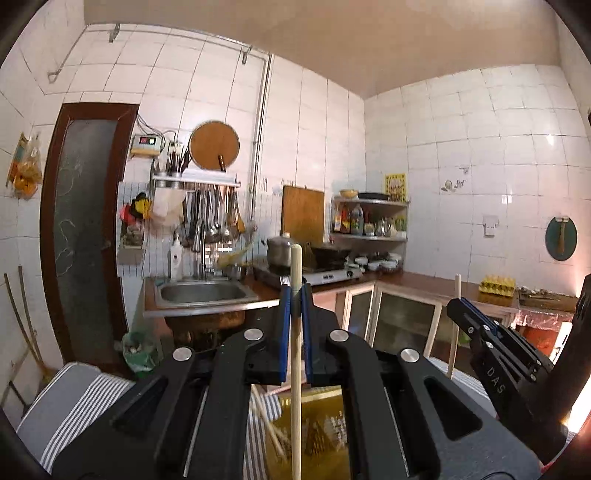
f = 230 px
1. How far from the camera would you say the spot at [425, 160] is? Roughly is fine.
It's about 1.8m away.
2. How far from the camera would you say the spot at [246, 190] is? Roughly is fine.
It's about 1.6m away.
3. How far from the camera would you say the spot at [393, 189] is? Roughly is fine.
It's about 2.1m away.
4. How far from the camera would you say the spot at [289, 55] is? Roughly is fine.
It's about 1.6m away.
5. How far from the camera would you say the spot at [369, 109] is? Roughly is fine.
It's about 2.3m away.
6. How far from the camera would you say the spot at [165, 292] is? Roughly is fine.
It's about 1.0m away.
